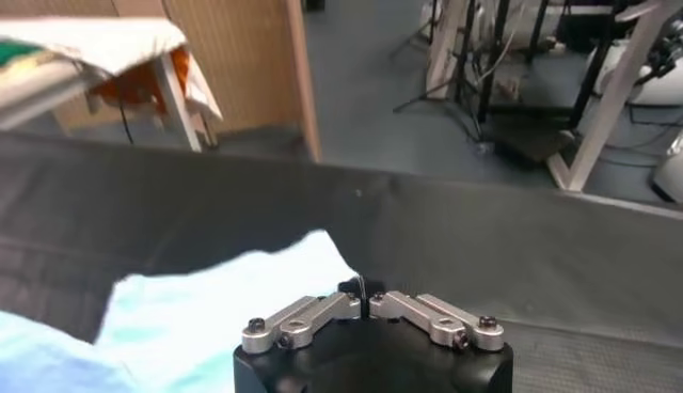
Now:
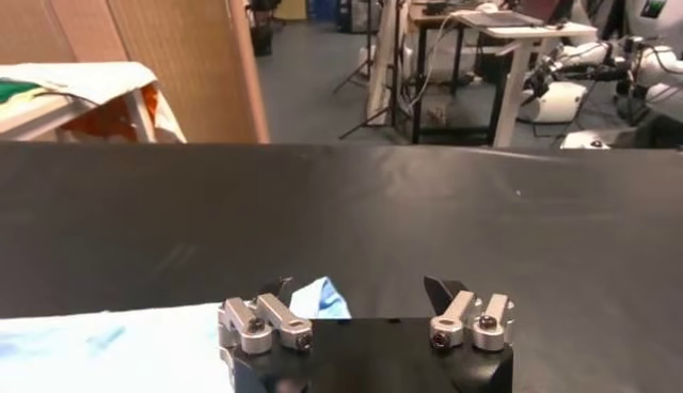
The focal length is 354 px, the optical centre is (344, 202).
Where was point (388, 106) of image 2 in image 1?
[453, 77]
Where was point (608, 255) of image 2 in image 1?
out of view
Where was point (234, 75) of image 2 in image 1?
[281, 35]
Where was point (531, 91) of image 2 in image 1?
[649, 68]
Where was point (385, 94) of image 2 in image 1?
[450, 62]
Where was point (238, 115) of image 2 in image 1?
[284, 82]
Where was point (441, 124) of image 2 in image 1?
[512, 100]
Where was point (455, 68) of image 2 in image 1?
[535, 32]
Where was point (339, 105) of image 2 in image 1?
[396, 71]
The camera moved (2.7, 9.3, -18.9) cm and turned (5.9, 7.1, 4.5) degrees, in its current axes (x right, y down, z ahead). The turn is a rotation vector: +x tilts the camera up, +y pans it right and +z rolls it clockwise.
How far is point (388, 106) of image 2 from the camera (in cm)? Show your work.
Match in image 1: (453, 77)
Lens distortion: small
With the camera's turn undone = (453, 77) rotated by (-5.9, -7.1, -4.5) degrees = (396, 114)
Shift in x = 396 - 388 = 8 px, too small to triangulate
Depth ~ 243.7 cm
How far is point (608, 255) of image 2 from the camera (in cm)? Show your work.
Match in image 1: out of view, so can't triangulate
Depth ~ 31.3 cm
